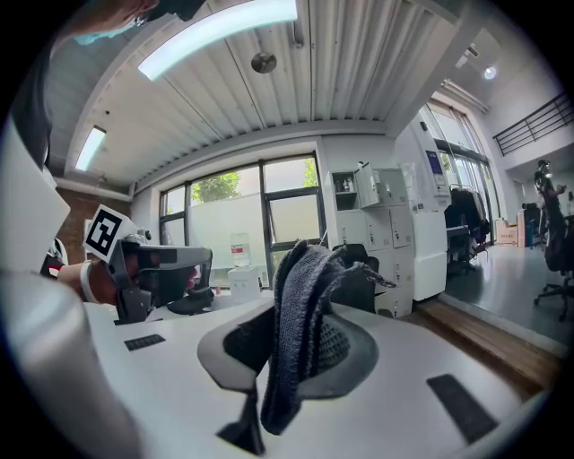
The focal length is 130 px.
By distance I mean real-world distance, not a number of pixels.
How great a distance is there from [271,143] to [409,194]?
6.891ft

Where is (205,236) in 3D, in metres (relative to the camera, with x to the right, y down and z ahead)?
(-1.649, 0.089, 2.391)

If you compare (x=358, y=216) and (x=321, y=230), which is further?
(x=321, y=230)

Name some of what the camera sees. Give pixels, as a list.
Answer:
- dark grey cloth [289,346]

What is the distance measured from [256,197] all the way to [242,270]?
126.3 centimetres

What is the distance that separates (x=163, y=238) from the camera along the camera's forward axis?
98.96 inches

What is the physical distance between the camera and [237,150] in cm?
203.3

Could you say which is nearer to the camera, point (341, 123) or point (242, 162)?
point (341, 123)

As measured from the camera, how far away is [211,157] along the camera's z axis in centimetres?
205.8

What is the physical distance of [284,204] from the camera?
90.63 inches

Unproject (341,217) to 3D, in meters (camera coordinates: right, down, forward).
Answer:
(0.525, -0.149, 1.378)

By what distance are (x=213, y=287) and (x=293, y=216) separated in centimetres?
198.5

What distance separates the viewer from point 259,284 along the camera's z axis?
7.083 feet

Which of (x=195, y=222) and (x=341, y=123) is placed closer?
(x=341, y=123)

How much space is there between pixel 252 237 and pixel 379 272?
1925 mm

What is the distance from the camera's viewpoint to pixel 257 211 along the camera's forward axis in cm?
227.9

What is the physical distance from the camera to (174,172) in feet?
7.16

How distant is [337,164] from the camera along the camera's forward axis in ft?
6.17
